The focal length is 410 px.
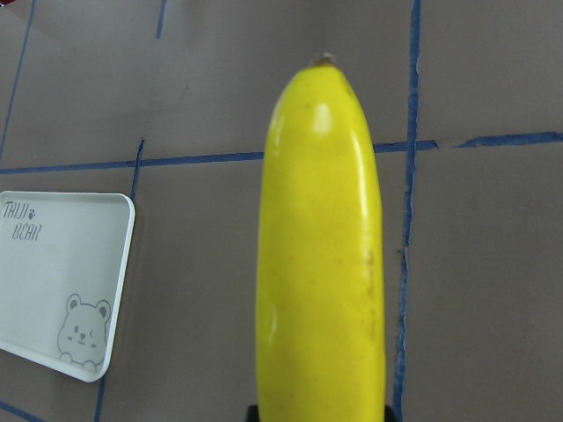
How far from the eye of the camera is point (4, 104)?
843mm

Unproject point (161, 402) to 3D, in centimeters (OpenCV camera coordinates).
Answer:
(-15.2, 24.2, 51.1)

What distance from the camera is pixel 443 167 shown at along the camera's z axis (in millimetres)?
400

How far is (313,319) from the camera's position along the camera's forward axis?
0.372ft

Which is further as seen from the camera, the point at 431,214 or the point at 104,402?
the point at 104,402

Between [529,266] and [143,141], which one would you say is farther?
[143,141]

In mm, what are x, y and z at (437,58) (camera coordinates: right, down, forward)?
(161, -157, 423)

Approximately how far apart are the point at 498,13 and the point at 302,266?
412 millimetres

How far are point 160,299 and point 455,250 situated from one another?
14.63 inches

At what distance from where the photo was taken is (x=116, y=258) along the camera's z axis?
59.3 cm

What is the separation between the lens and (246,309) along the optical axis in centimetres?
47.7

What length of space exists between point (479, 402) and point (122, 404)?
17.23 inches

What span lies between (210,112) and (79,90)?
31.5cm

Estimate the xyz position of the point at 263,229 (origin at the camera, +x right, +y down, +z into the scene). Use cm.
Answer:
(-0.6, 0.6, 12.6)

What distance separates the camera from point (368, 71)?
0.458m

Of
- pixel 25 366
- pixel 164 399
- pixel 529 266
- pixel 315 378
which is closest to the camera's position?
pixel 315 378

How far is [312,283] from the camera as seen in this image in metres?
0.114

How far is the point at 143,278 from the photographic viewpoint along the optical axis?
56.5cm

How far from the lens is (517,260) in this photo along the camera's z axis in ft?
1.168

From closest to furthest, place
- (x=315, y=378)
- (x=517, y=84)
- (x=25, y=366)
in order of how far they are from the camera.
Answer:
(x=315, y=378)
(x=517, y=84)
(x=25, y=366)

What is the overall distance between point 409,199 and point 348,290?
0.318m

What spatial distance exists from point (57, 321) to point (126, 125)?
0.324 meters

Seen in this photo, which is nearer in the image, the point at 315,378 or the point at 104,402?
the point at 315,378
